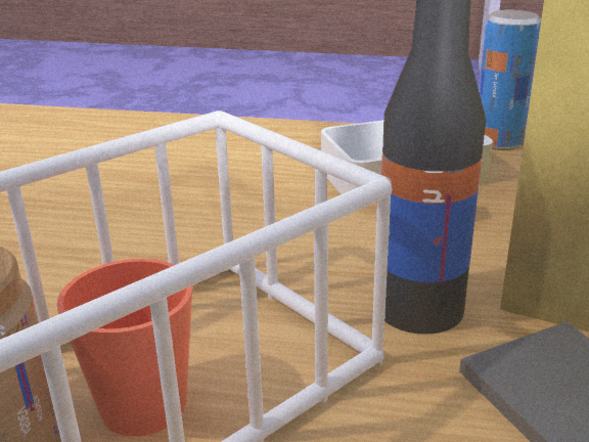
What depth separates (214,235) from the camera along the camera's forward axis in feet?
1.88

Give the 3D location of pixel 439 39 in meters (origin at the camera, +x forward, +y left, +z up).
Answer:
(0.376, -0.078, 0.098)

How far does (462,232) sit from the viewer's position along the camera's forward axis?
1.382 feet

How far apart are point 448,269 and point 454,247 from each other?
1.6cm

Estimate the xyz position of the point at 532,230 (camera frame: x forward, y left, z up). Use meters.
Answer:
(0.436, -0.150, -0.006)

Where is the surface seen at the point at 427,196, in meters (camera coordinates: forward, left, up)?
(0.404, -0.078, 0.014)

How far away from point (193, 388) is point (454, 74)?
0.763 ft

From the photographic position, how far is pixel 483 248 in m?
0.55

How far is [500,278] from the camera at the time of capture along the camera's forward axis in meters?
0.51

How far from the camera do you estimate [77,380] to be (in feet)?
1.38

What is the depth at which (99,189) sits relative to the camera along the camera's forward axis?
1.393ft

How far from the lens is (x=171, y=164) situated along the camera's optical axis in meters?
0.70

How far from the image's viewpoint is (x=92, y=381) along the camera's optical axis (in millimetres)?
361

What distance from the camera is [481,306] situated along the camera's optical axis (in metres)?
0.48
